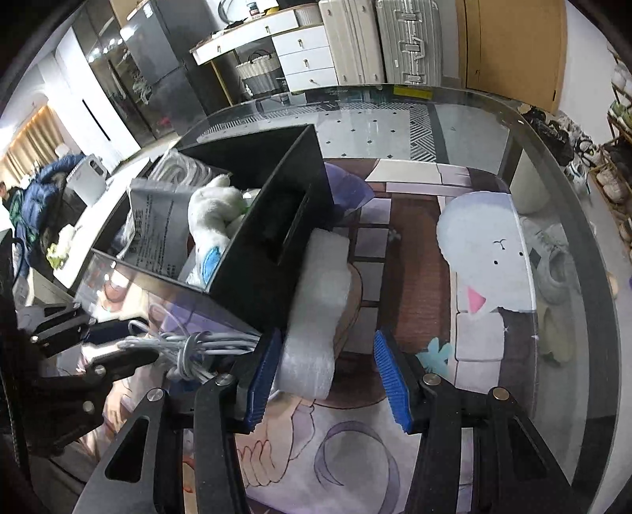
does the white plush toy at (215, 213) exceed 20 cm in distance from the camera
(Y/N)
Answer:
N.
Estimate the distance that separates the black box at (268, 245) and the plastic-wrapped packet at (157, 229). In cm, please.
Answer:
About 10.8 cm.
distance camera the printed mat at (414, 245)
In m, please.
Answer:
About 0.160 m.
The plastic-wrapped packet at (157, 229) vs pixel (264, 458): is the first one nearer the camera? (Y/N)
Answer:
N.
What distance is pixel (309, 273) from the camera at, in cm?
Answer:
About 13.6 cm.
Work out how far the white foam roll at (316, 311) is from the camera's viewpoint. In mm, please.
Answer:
About 122 mm.
